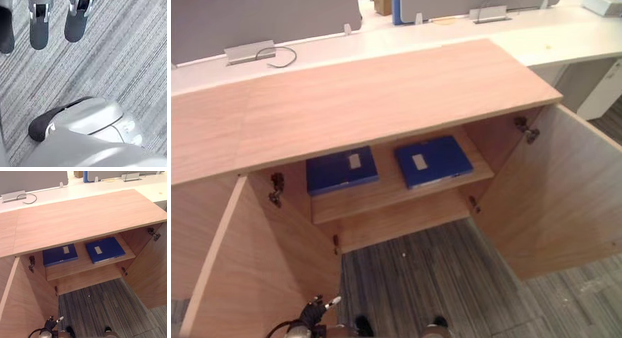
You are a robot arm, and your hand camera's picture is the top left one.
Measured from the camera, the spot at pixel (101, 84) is 618 mm away.
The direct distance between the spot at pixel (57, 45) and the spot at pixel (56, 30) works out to 44 mm.
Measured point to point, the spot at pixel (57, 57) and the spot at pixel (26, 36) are 106 mm apart.
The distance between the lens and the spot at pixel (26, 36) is 624 mm.
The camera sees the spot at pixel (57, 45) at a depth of 628 mm.
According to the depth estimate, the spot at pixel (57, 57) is 621 mm from the camera.
